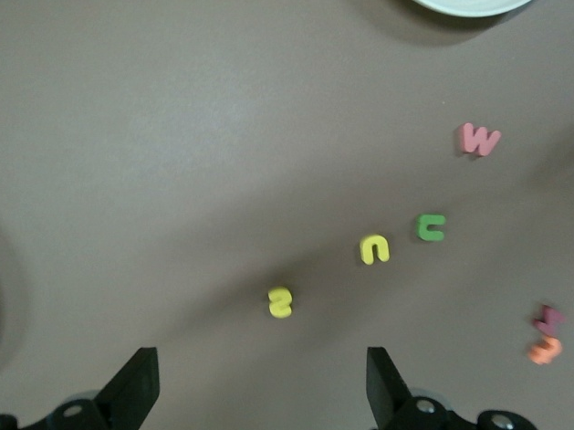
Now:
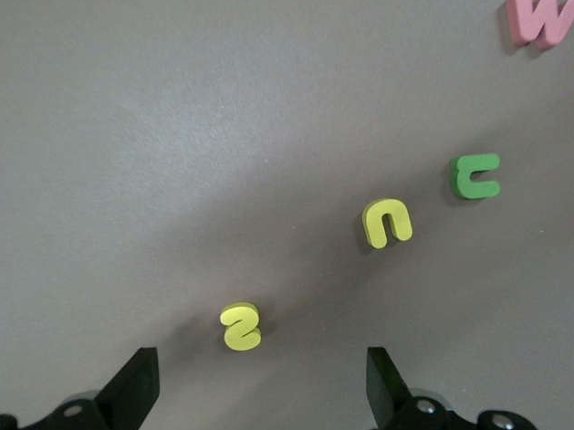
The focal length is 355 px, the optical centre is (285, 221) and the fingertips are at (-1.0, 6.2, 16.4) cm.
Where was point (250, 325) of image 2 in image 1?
[286, 301]
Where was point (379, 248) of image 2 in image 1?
[368, 264]
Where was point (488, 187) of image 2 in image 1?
[436, 235]
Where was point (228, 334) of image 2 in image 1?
[272, 305]
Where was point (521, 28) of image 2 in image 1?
[465, 145]
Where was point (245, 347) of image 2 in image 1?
[282, 315]
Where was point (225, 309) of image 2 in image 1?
[271, 290]
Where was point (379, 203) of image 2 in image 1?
[370, 237]
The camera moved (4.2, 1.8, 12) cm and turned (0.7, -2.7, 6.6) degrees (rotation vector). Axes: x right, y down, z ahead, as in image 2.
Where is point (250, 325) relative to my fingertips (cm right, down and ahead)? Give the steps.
Match in image 1: (286, 301)
Lens distortion: small
Corrected for the turn = (286, 301) rotated by (-0.7, 2.7, -6.6) degrees = (312, 304)
Disparity in x = 312 − 250 = 62 px
Pixels from centre = 312 − 285 = 27 px
Depth = (focal length × move right − pixels from centre × move ahead) ÷ disparity = (355 × 4.2 − 27 × 12) ÷ 62 = (1491 − 324) ÷ 62 = 1167 ÷ 62 = 18.8 cm
Right of the camera = (x − centre x) × depth ÷ focal length = (250 − 285) × 18.8 ÷ 355 = -1.9 cm
Down from the camera = (y − centre y) × depth ÷ focal length = (325 − 221) × 18.8 ÷ 355 = 5.5 cm
From the fingertips = (right, down, depth) − fingertips = (-1.9, 5.5, 18.8) − (-1.0, 6.2, 16.4) = (-0.9, -0.7, 2.4) cm
Between the fingers? no
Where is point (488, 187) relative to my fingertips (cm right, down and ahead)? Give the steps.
Match in image 1: (436, 235)
Lens distortion: small
Corrected for the turn = (436, 235) rotated by (-0.7, 2.7, -6.6) degrees = (457, 221)
Disparity in y = 221 − 187 = 34 px
Pixels from centre = 221 − 221 = 0 px
Depth = (focal length × move down − pixels from centre × move ahead) ÷ disparity = (355 × 1.8 − 0 × 12) ÷ 34 = (639 − 0) ÷ 34 = 639 ÷ 34 = 18.8 cm
Right of the camera = (x − centre x) × depth ÷ focal length = (488 − 285) × 18.8 ÷ 355 = 10.8 cm
Down from the camera = (y − centre y) × depth ÷ focal length = (187 − 221) × 18.8 ÷ 355 = -1.8 cm
From the fingertips = (right, down, depth) − fingertips = (10.8, -1.8, 18.8) − (-1.0, 6.2, 16.4) = (11.8, -8.0, 2.4) cm
Between the fingers? no
